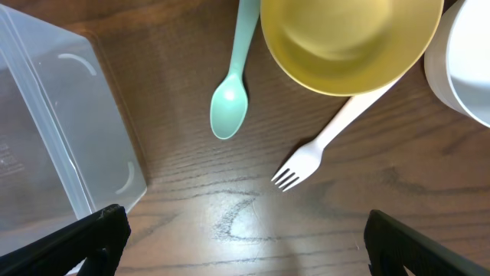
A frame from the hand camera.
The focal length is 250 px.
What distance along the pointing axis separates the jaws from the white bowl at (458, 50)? 14.6 centimetres.
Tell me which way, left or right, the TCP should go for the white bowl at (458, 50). Right.
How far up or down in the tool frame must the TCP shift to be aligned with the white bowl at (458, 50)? 5.2 centimetres up.
